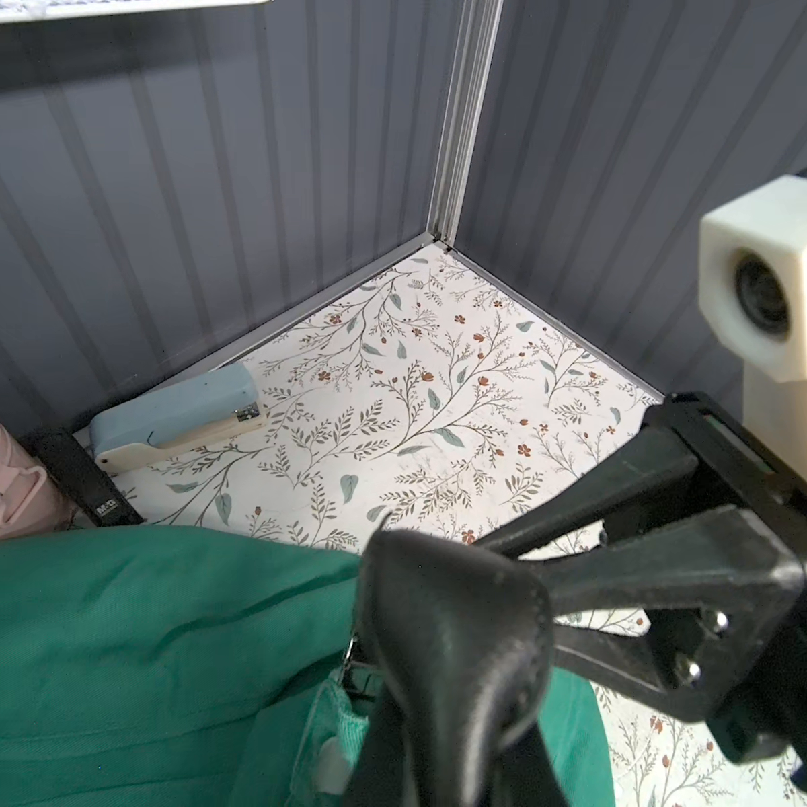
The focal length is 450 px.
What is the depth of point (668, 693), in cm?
13.3
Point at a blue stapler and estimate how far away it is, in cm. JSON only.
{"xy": [203, 410], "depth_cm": 43.7}
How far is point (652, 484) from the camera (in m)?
0.140
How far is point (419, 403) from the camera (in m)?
0.556
